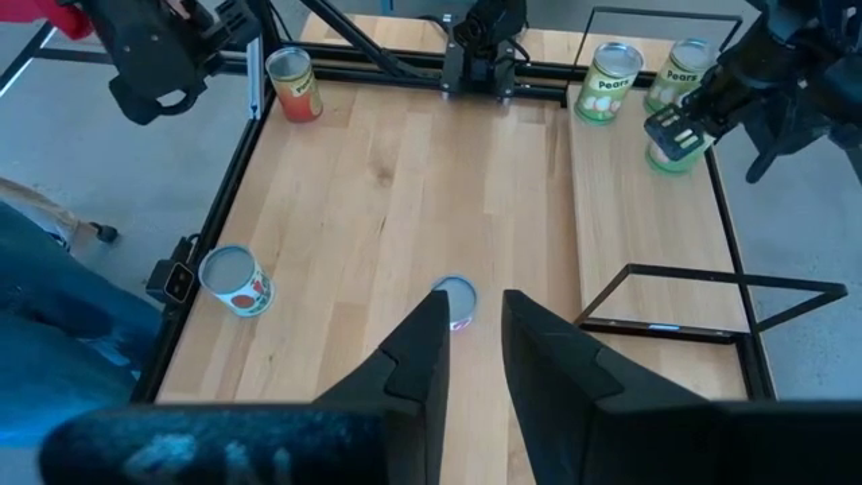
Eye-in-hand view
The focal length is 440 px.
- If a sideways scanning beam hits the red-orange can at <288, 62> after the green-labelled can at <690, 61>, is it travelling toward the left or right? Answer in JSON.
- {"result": "left"}
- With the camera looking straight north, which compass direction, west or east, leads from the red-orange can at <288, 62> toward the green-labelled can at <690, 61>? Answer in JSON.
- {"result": "east"}
